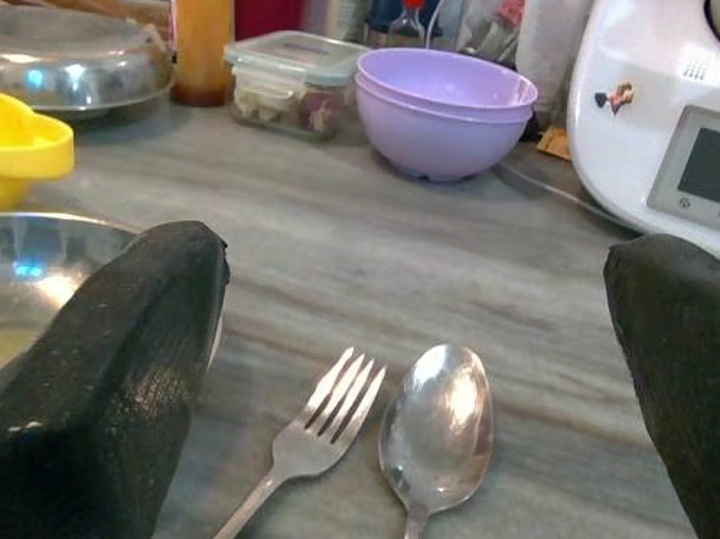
Compute the depth of the point at x=192, y=111 in camera coordinates. Give it in metres. Leave out the unit.
=> 0.502
Let me know the depth of the point at x=466, y=65. Give it in metres. Leave out the unit.
=> 0.485
Depth reading at the point at x=234, y=186 in metres? Leave out the unit.
=> 0.388
Say the depth of the point at x=170, y=533. Give it in metres. Leave out the unit.
=> 0.178
how about the point at x=156, y=277, is it farther than 0.06 m from the camera
=> Yes
How far is the point at x=466, y=65 to the point at x=156, y=277 in metres? Leave out the unit.
=> 0.460
Work out how far the point at x=9, y=16 is from the camera's viewpoint. Give it in metres. Leave out the unit.
=> 0.447
